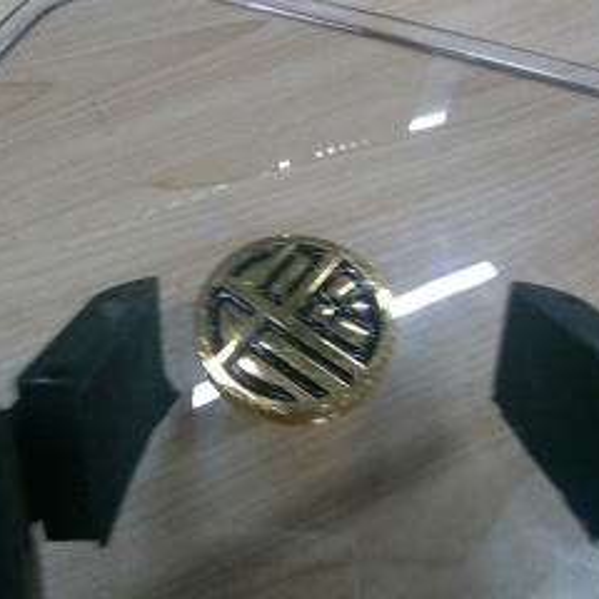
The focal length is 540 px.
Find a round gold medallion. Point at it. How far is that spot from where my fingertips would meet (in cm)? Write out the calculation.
Where the fingertips would meet: pixel (328, 336), depth ≈ 11.4 cm
Round gold medallion: pixel (295, 313), depth ≈ 8.9 cm
Ahead = object depth - fingertip depth = 8.9 - 11.4 = -2.5 cm
Right of the fingertips ≈ -0.7 cm
Down from the fingertips ≈ -0.5 cm
Distance = sqrt(ahead^2 + right^2 + down^2) = sqrt((-2.5)^2 + (-0.7)^2 + (-0.5)^2) = 2.6 cm
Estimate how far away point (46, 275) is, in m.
0.130
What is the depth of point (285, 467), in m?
0.110
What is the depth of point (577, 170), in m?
0.149
